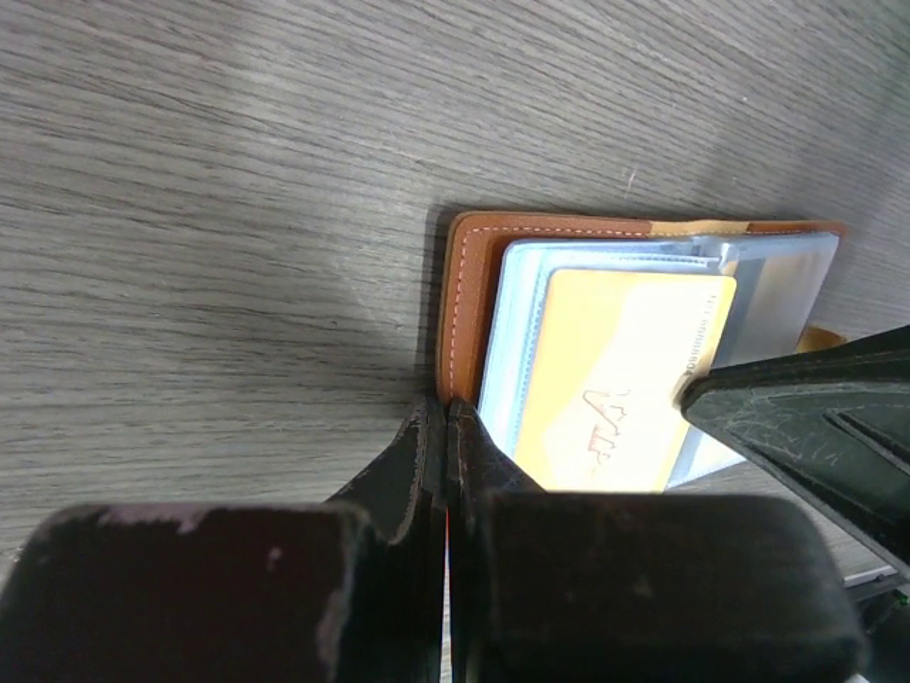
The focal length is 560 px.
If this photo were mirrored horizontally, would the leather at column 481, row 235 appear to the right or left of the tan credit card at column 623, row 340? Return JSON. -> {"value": "right"}
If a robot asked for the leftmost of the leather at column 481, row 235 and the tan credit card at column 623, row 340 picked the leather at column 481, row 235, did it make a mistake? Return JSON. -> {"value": "no"}
